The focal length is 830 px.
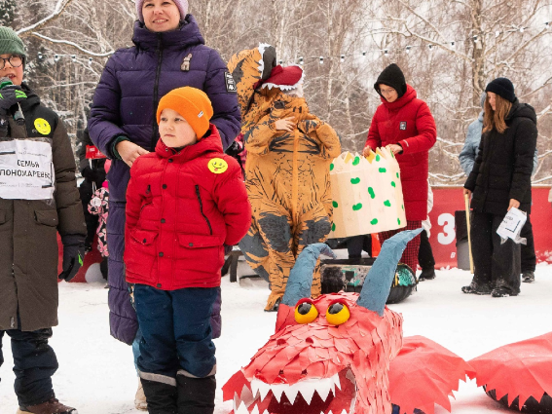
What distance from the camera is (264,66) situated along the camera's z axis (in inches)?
248

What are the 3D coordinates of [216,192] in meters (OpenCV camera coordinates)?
(-0.24, -0.06, 3.40)

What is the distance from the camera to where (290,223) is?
20.9 ft

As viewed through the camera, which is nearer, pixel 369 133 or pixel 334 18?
pixel 369 133

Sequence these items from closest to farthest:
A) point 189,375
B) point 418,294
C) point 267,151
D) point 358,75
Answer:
point 189,375 < point 267,151 < point 418,294 < point 358,75

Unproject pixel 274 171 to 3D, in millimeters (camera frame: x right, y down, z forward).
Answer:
(-13, -270, 6383)

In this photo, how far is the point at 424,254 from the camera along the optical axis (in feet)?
28.5

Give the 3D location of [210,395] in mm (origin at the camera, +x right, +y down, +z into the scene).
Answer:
(-265, 773, 3484)

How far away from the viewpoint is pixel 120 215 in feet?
12.7

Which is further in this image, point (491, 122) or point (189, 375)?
point (491, 122)

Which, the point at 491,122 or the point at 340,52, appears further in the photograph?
the point at 340,52

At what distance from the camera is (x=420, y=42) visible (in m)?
19.5

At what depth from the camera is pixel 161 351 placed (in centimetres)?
349

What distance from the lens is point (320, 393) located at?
2876 millimetres

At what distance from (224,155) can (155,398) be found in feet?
3.39

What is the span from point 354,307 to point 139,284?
89 cm

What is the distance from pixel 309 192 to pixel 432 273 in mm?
2823

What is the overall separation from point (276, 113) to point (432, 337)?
83.8 inches

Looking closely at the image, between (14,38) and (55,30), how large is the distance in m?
23.0

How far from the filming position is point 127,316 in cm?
387

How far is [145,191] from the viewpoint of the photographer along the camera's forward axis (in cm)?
344

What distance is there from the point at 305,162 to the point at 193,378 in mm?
3187

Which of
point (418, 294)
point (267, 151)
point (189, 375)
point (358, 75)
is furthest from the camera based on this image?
point (358, 75)
